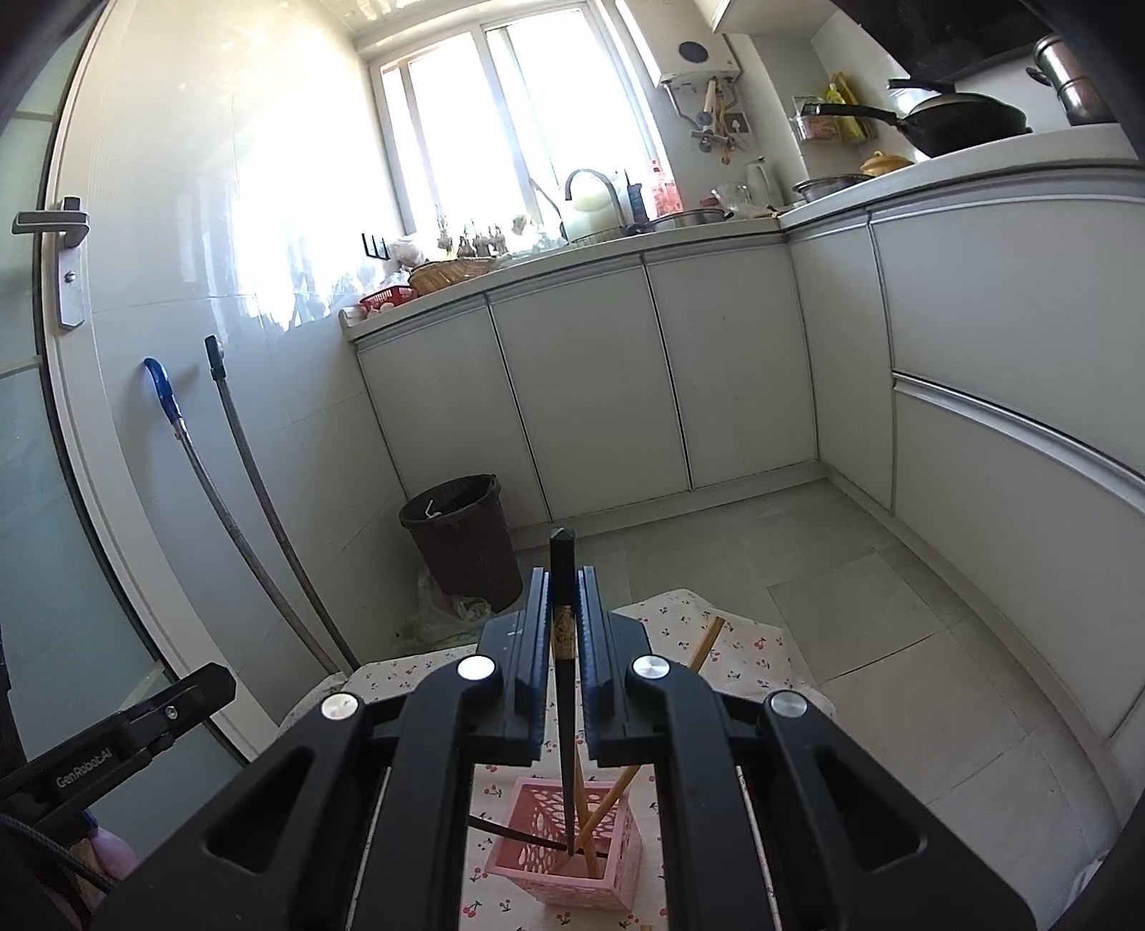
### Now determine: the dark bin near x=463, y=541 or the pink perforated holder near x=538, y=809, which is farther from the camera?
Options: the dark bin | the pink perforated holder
the dark bin

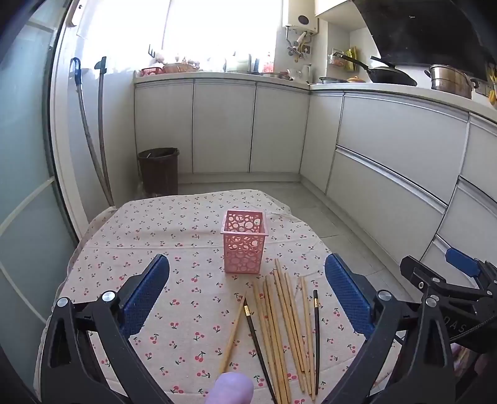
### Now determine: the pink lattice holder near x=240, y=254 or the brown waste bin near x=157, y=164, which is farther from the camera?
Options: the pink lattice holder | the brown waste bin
the brown waste bin

